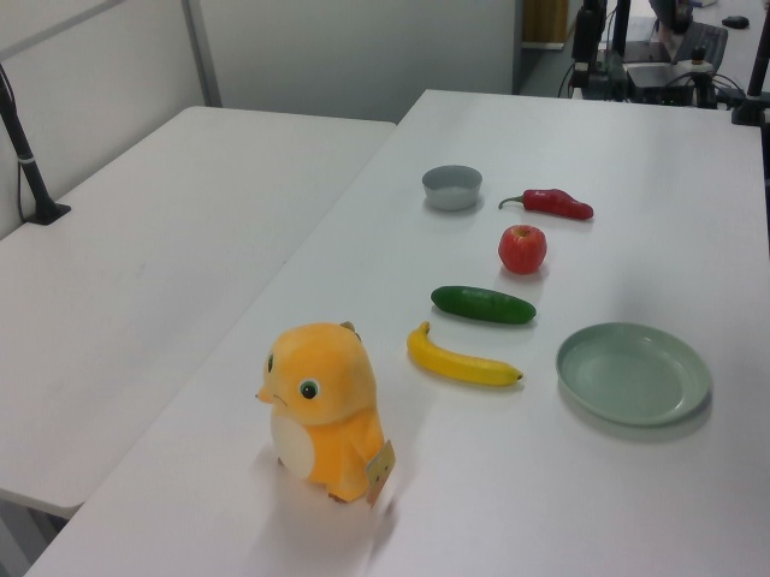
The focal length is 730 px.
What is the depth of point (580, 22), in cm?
94.5
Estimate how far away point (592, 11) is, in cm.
96.4
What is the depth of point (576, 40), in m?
0.96
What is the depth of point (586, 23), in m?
0.94
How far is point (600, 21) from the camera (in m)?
0.98
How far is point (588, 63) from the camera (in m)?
0.99
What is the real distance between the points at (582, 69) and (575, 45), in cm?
4.1
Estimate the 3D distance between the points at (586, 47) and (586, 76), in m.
0.10
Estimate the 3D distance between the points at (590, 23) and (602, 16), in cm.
4.9
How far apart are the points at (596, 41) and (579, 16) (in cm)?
5.1
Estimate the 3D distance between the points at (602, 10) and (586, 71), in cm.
9.1
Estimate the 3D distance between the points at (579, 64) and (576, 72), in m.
0.01
